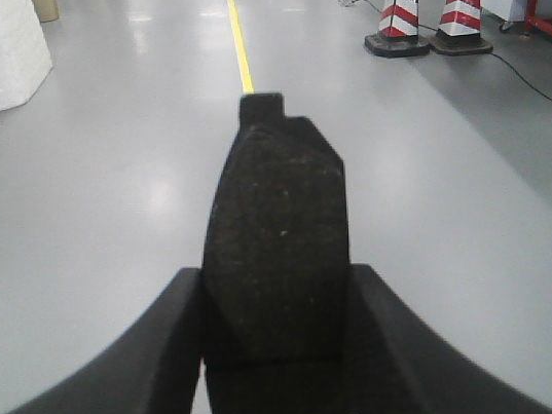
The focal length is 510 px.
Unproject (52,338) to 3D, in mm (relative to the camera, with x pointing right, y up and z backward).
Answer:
(-598, -351, -1393)

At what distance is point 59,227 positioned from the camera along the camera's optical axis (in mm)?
1776

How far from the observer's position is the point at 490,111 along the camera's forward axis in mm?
2413

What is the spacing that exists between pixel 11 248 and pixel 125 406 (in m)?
1.838

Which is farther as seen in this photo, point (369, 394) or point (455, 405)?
point (369, 394)

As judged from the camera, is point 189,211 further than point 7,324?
Yes

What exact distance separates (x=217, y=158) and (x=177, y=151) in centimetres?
19.9

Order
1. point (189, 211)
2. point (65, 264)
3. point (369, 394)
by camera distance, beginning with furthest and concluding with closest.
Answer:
1. point (189, 211)
2. point (65, 264)
3. point (369, 394)

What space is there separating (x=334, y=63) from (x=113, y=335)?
7.088 feet

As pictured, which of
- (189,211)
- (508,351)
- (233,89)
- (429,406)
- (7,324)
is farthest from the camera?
(233,89)

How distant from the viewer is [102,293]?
151.9 cm

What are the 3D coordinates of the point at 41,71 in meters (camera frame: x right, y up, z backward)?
(-1.325, 0.769, -2.835)

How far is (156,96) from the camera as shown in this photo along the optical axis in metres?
2.649

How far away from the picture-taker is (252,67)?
2.968 meters

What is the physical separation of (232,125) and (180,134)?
242 millimetres

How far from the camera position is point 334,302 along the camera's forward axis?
0.124m

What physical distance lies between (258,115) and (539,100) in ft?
9.030

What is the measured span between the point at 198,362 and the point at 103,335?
4.533ft

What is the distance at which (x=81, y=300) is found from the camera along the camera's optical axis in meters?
1.500

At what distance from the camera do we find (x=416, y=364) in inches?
3.34

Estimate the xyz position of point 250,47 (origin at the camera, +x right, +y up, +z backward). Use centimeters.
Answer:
(-16.8, 104.0, -324.4)

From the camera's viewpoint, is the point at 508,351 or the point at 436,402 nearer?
the point at 436,402

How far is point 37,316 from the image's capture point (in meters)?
1.456
